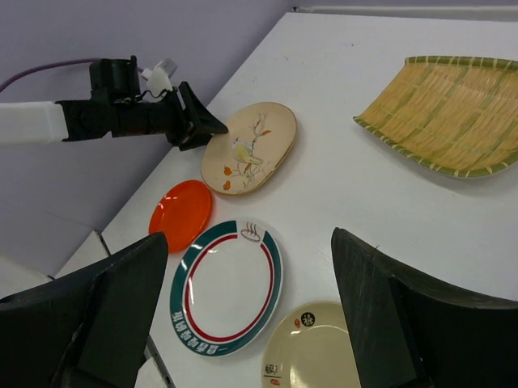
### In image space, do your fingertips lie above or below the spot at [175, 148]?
In the 2D image, the fingertips are below the spot at [175, 148].

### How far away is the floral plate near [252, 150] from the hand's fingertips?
I estimate 17.6 inches.

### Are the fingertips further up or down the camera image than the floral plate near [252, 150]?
In the camera image, the fingertips appear further down.

